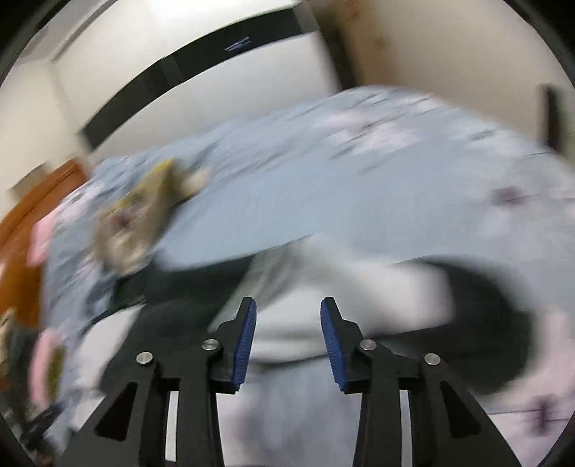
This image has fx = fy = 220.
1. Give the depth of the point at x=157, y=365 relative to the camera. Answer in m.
0.061 m
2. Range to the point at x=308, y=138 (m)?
0.457 m
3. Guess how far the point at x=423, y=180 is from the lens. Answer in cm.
27.7 cm
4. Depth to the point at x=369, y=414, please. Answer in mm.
45 mm
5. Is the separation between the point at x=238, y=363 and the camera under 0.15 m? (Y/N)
Y
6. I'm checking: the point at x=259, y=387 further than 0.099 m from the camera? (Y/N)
Y
